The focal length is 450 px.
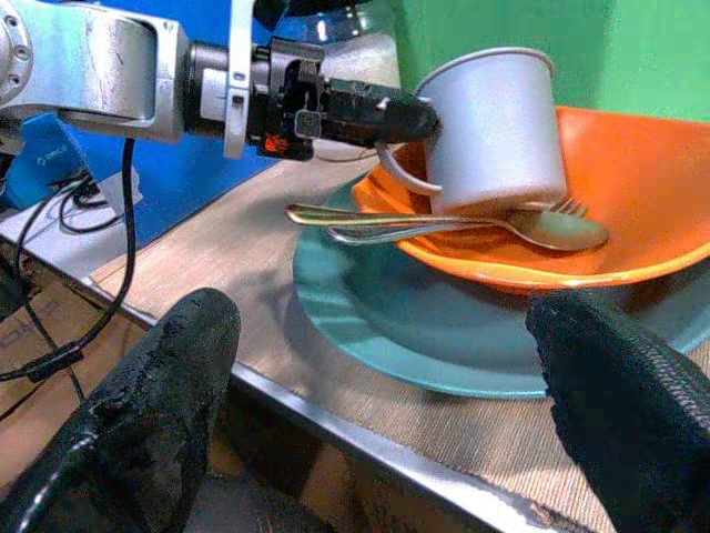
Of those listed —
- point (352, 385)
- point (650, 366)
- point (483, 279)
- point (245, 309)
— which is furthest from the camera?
point (245, 309)

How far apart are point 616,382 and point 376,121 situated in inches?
7.40

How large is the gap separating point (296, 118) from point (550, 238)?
0.160m

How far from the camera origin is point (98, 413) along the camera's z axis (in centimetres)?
6.1

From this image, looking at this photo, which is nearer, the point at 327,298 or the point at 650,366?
the point at 650,366

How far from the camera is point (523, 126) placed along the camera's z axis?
24.0 centimetres

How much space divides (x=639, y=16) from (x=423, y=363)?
0.320 m

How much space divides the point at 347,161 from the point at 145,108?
26.9 cm

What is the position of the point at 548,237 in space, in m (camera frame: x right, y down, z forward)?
(0.114, -0.014, 0.264)

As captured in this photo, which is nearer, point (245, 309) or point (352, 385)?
point (352, 385)

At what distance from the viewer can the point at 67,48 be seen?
191 mm

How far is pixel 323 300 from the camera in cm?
25.8

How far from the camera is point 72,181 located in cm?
59.7

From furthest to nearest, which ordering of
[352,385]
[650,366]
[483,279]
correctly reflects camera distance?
[352,385] > [483,279] > [650,366]

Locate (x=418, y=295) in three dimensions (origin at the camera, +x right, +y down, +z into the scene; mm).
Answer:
(39, 21, 272)

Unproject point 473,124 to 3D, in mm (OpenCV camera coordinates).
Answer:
(64, -73, 242)

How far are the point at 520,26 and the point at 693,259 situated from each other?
0.950 ft

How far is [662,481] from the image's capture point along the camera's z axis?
6.2 cm

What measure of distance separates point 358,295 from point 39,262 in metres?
0.388

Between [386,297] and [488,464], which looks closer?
[488,464]

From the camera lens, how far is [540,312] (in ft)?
0.307

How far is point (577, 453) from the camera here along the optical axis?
8.3 cm

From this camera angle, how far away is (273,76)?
22.1 cm
